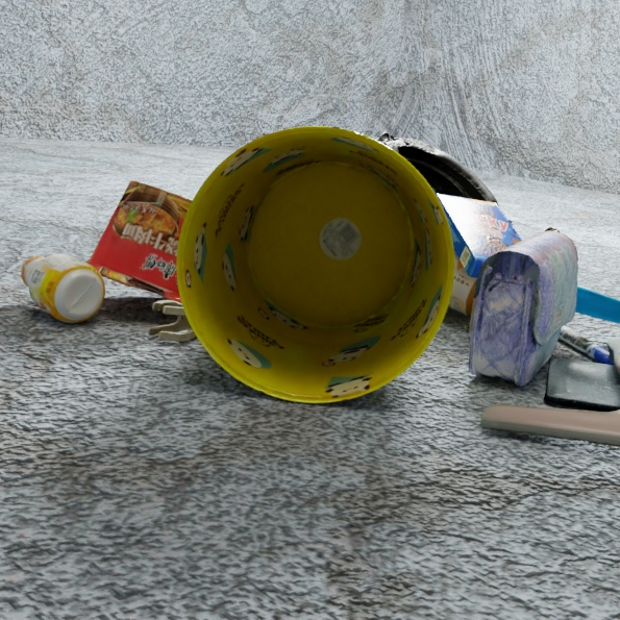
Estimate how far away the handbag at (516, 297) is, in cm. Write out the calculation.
Edges: (550, 228), (518, 386)
True size ~ 16.2 cm
Size in pixels = sqrt((550 - 518)**2 + (386 - 228)**2) = 161 px
Focal length ~ 960 px
Distance from the camera = focal length * true size / size in pixels = 960 * 16.2 / 161 = 96.6 cm
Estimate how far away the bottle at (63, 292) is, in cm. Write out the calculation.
Edges: (23, 281), (104, 281)
True size ~ 8.2 cm
Size in pixels = 104 - 23 = 81 px
Distance from the camera = focal length * true size / size in pixels = 960 * 8.2 / 81 = 97.2 cm
